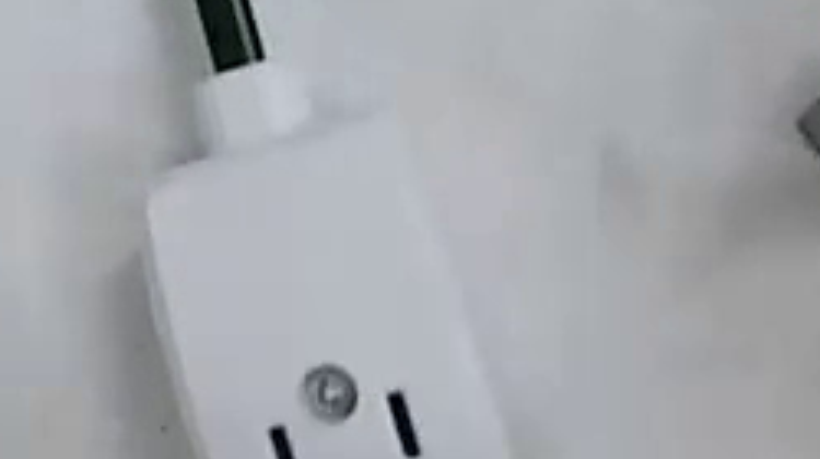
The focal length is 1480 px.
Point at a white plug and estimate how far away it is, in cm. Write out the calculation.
Position in the image: (342, 418)
Opposite edges: (183, 393), (461, 304)
Size in pixels = sqrt((461 - 183)**2 + (393 - 304)**2) = 292 px
True size ~ 2.9 cm
Depth = focal length * true size / size in pixels = 1480 * 2.9 / 292 = 14.7 cm
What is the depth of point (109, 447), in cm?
16.5
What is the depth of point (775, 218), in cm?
15.6
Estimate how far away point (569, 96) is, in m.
0.155
